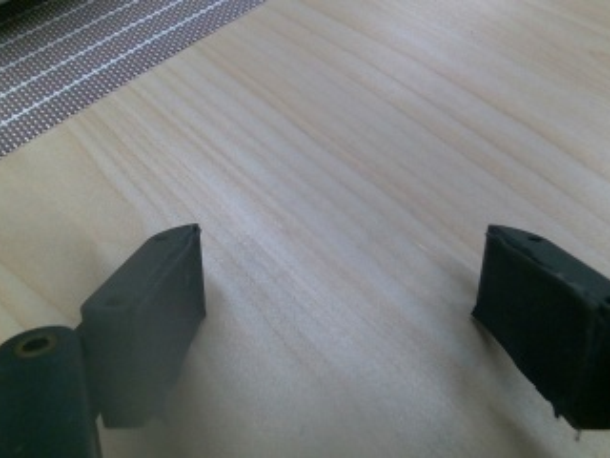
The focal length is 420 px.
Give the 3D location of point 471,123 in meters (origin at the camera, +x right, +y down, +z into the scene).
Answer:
(0.055, -0.035, 0.137)

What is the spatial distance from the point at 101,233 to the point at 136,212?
0.011 m

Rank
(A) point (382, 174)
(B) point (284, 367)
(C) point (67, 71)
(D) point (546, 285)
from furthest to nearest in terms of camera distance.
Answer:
(C) point (67, 71), (A) point (382, 174), (B) point (284, 367), (D) point (546, 285)

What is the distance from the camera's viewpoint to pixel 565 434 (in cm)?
9.1

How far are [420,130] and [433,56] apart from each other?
0.125 ft

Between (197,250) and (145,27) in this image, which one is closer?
(197,250)

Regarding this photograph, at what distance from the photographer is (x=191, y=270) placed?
84mm

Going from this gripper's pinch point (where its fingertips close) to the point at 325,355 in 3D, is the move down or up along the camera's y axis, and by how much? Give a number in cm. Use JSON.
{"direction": "down", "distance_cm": 2.4}

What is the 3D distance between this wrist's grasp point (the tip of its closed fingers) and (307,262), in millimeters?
9

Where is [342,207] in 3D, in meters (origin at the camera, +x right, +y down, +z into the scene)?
(0.011, -0.006, 0.121)

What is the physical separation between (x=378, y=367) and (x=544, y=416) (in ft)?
0.126

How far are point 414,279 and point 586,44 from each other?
0.406ft

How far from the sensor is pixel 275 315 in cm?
10.5

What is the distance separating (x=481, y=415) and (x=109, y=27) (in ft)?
0.593

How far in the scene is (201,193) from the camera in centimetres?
12.3

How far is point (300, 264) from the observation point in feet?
0.366

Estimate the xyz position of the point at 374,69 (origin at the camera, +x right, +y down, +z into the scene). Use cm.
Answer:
(2.5, -5.8, 14.9)

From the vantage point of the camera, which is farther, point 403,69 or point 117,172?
point 403,69

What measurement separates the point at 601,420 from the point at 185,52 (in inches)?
6.29

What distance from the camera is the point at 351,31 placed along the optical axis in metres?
0.160

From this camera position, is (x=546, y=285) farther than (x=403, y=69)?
No

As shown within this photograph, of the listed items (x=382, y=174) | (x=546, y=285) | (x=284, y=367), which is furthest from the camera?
(x=382, y=174)

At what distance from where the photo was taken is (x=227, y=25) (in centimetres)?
16.1

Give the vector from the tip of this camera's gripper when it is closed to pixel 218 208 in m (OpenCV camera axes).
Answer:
(-0.034, -0.012, 0.008)

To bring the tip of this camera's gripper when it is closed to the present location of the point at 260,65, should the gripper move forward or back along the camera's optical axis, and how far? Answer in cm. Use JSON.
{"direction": "forward", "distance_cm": 3.8}

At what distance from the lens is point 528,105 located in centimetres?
14.0

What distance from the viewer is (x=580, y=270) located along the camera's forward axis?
0.070 m
